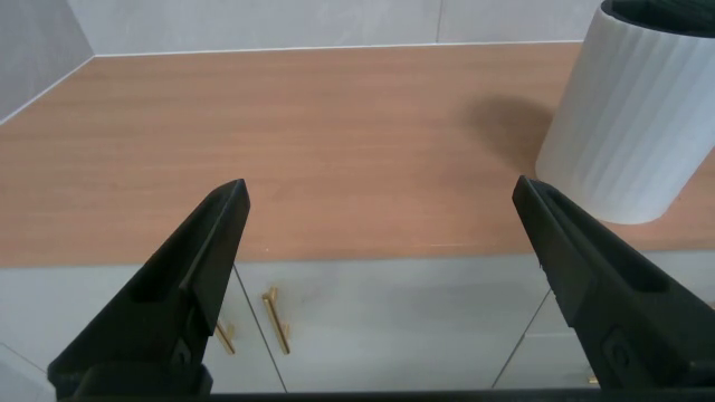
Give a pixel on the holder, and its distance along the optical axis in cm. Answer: <631, 113>, 33.8 cm
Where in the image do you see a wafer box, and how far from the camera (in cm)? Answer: No wafer box visible.
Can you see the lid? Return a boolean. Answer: False
